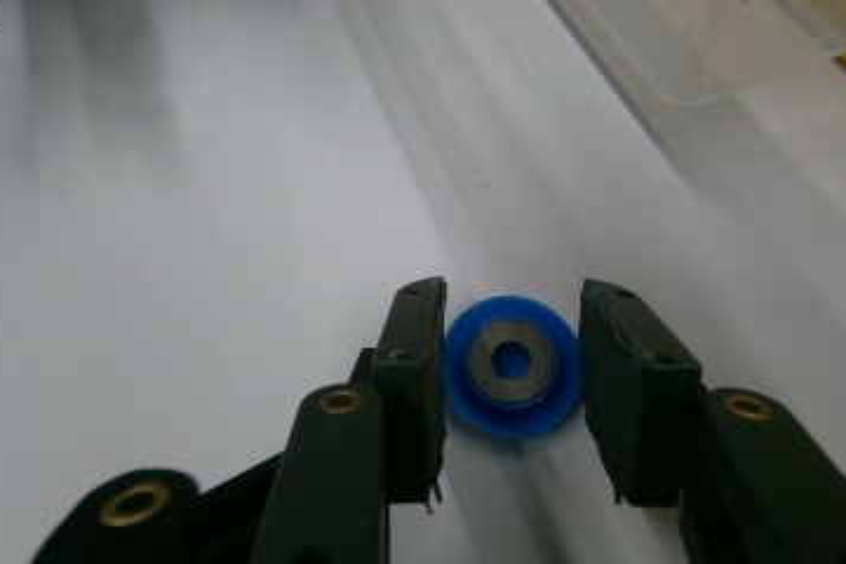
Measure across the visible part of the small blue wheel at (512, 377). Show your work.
Physical span: about 2.4 cm
Endpoints: (512, 297), (512, 435)
Span in the image = 435 - 297 = 138 px
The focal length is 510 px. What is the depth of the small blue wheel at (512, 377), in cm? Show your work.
Distance from the camera = focal length * physical span / span in the image = 510 * 2.4 / 138 = 8.9 cm
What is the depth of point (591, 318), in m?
0.086
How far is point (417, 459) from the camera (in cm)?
7.2
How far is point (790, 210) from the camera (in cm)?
12.9
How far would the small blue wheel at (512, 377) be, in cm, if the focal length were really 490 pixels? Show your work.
Distance from the camera = focal length * physical span / span in the image = 490 * 2.4 / 138 = 8.5 cm
